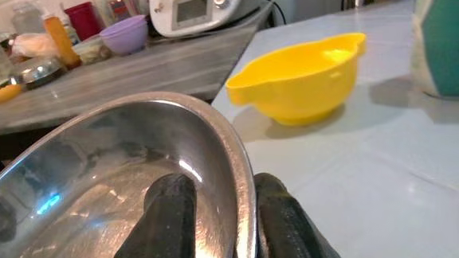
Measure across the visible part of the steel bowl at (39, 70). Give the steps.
Actual size ≈ 15.0 cm
Edge pixels: (11, 82), (60, 62)
Size in the image = sqrt((60 - 11)^2 + (82 - 62)^2) = 53 px
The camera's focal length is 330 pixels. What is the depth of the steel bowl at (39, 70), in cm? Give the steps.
Depth = focal length * actual size / size in the image = 330 * 15.0 / 53 = 93.4 cm
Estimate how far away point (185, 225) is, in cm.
7.0
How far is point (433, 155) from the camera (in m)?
0.216
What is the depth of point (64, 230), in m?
0.176
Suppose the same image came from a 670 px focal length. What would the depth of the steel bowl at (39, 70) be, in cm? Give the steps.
Depth = focal length * actual size / size in the image = 670 * 15.0 / 53 = 189.6 cm
